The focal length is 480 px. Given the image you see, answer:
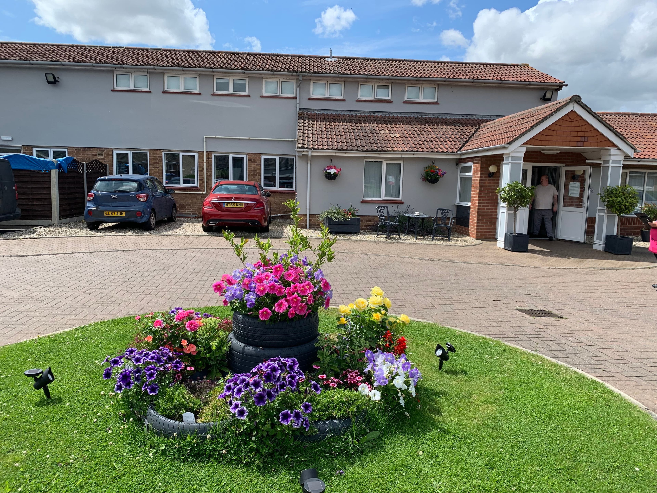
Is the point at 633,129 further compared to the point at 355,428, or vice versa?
the point at 633,129

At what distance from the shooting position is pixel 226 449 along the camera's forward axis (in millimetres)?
3338

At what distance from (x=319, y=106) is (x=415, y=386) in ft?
58.8

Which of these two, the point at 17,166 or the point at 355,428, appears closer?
the point at 355,428

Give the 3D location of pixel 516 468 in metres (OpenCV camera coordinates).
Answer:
(1.29, 1.52, 3.26)

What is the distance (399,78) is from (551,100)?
23.0ft

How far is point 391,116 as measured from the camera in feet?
67.5

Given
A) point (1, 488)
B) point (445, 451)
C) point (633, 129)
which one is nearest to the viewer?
point (1, 488)

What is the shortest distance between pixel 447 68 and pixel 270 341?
2119cm

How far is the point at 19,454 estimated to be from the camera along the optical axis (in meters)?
3.23

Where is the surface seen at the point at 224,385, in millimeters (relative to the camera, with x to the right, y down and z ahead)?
(-853, 1134, 3885)

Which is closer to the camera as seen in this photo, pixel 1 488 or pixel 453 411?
pixel 1 488

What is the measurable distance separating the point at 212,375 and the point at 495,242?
43.1 feet

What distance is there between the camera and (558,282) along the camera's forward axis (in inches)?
388

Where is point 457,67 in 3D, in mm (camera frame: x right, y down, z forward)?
(6068, -8400, 22359)

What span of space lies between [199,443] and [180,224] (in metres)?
14.9

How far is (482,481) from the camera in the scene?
3.12 metres

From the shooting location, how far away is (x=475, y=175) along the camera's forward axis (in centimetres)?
1598

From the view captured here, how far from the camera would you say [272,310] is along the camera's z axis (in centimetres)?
405

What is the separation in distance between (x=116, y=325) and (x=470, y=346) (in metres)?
4.40

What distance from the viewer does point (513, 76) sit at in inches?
830

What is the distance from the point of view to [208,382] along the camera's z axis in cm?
419

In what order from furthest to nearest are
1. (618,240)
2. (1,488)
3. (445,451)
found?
(618,240)
(445,451)
(1,488)
